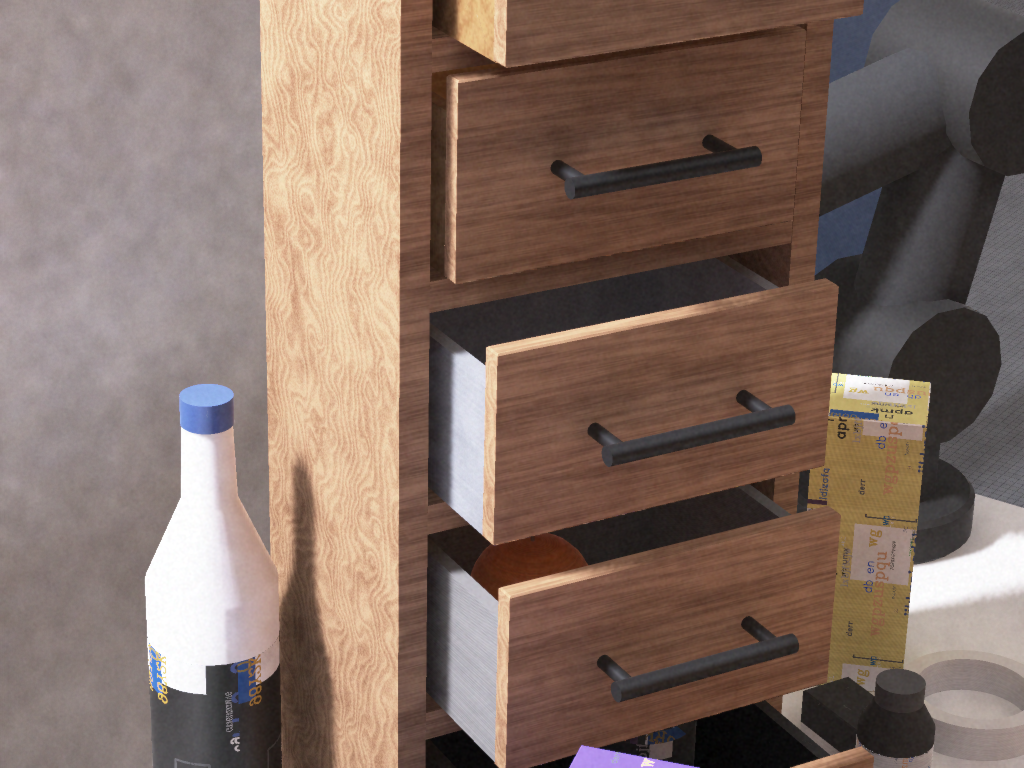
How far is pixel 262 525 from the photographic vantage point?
82.82 inches

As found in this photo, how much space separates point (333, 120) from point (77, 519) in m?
0.635

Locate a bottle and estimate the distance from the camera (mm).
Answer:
(897, 722), 1568 mm

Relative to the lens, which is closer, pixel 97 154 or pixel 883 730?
pixel 883 730

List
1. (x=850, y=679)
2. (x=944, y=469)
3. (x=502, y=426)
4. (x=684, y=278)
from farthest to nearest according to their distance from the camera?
1. (x=944, y=469)
2. (x=850, y=679)
3. (x=684, y=278)
4. (x=502, y=426)

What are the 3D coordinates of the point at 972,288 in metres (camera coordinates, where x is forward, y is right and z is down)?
(4.009, 0.709, -0.147)

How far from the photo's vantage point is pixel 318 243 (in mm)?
1406

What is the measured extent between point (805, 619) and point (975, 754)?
0.285 m

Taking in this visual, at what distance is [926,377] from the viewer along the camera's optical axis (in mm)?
1859

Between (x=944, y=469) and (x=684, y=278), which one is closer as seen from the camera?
(x=684, y=278)

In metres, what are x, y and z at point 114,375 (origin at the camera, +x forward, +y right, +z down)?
(1.897, -0.289, -0.006)

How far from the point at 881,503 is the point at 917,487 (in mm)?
26

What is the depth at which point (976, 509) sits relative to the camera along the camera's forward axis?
6.557 feet

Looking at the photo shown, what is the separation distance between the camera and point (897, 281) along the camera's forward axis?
1.861 m

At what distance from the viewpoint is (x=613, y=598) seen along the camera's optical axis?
4.505 ft

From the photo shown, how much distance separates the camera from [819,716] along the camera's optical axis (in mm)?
1693

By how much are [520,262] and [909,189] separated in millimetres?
583

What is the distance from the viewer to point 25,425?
1.828m
